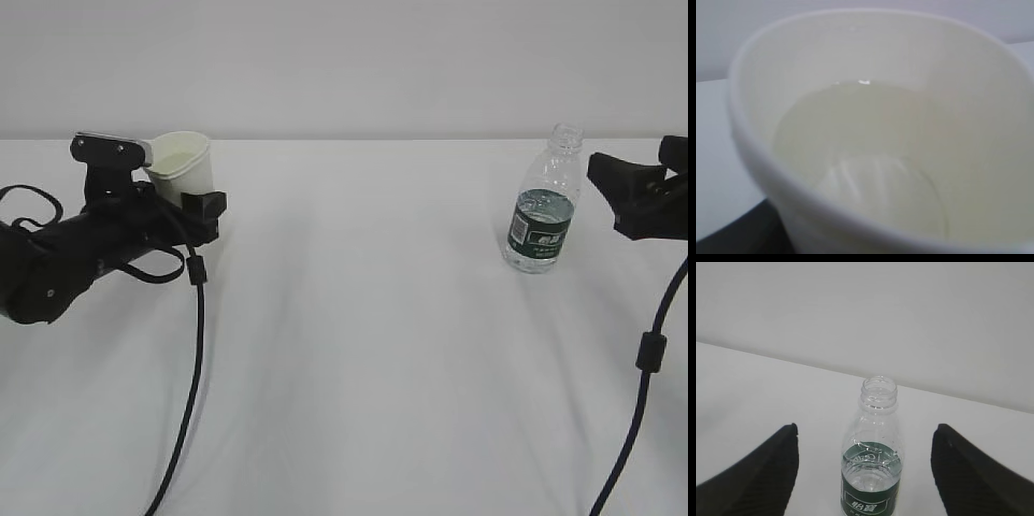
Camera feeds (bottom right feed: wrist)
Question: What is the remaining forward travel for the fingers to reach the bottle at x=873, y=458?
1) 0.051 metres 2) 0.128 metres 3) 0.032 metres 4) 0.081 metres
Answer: 4

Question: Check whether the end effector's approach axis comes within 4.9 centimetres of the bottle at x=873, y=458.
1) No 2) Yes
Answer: 1

